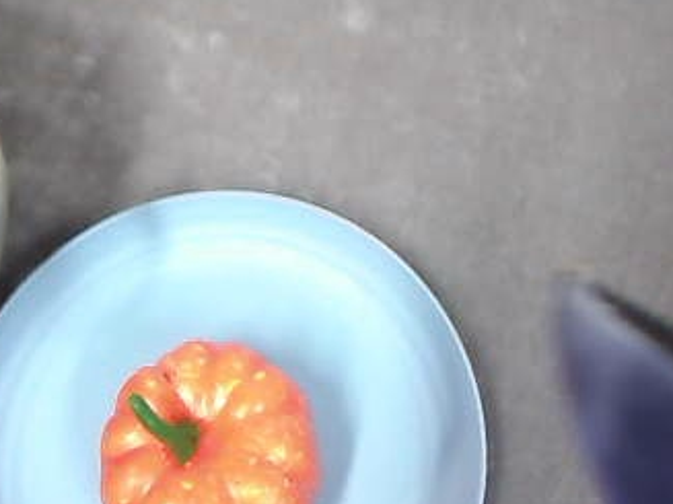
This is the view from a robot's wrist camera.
[request] Figure out whether the pumpkin seen at <213, 451> lies left or right of the hand. Answer in a sentence.
[reply] For the pumpkin seen at <213, 451>, it's left.
[request] Is the plate seen at <400, 344> to your left, gripper-wise? (yes/no)
[reply] no
[request] In image space from the wrist cam, does the gripper go up or down toward the pumpkin seen at <213, 451>? Tell me briefly.
[reply] In the picture, down.
[request] depth from camera for the pumpkin seen at <213, 451>
Tell me briefly.
[reply] About 0.308 m from the camera.
[request] Ignoring left-right and up-down, how far ahead of the fingers along the gripper's axis is the plate seen at <400, 344>? Tell me briefly.
[reply] 0.202 m in the pointing direction.
[request] how far is the plate seen at <400, 344> off the gripper line vertically in the hand cam
Tell me briefly.
[reply] 0.150 m down.
